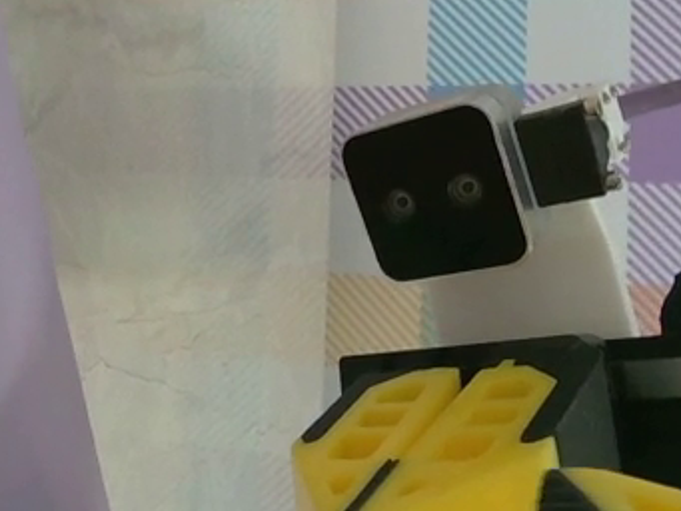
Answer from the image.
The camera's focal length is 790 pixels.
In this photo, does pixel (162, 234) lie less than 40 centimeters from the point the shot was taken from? yes
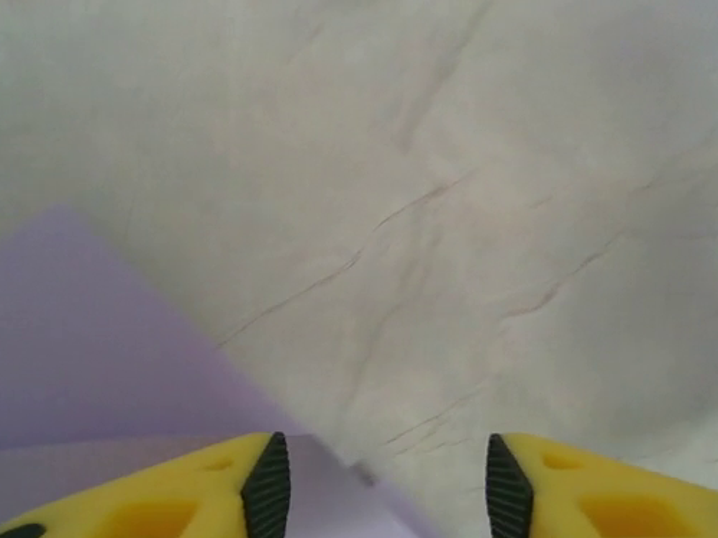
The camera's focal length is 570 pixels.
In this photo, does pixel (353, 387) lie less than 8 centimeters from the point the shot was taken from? no
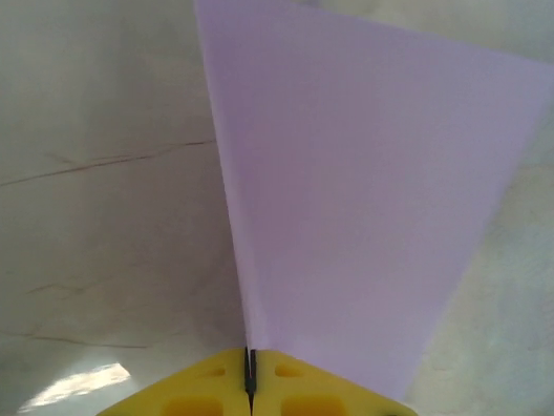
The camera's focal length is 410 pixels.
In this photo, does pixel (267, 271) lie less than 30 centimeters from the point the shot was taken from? yes
